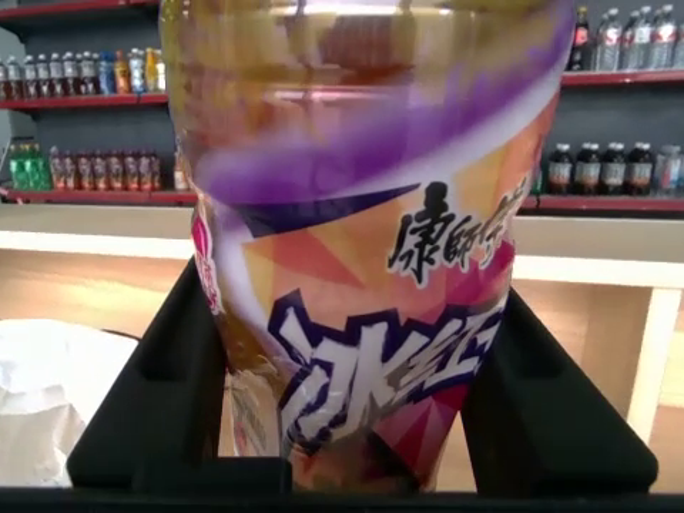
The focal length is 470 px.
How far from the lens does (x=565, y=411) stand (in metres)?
0.076

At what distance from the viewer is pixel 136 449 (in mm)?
64

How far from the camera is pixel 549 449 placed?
0.229ft

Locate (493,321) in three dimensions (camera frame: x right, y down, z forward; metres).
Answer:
(0.026, 0.011, 0.082)

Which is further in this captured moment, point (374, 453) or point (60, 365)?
point (60, 365)

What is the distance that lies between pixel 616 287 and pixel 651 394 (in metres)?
0.090

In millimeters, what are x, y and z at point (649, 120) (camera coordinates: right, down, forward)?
(1066, -476, 1722)

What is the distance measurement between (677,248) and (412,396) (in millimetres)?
400

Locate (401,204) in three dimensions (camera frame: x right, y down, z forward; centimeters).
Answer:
(0.8, -0.7, 6.3)

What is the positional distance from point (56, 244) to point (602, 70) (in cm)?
171.7

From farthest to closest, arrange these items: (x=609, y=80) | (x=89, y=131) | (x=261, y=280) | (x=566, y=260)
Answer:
(x=89, y=131)
(x=609, y=80)
(x=566, y=260)
(x=261, y=280)

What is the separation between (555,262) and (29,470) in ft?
1.548

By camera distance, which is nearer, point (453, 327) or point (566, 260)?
point (453, 327)

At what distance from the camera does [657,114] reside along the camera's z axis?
171.1 cm

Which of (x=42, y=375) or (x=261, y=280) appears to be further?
(x=42, y=375)

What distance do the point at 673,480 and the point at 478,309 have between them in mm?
440

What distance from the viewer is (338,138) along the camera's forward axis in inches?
2.26

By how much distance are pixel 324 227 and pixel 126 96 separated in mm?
2062

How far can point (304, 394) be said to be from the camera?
0.079 m

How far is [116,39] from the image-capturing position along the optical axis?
1866 mm

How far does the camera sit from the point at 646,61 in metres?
1.562

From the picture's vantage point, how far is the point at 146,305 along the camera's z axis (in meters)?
0.593

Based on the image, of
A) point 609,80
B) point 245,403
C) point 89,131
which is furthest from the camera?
point 89,131
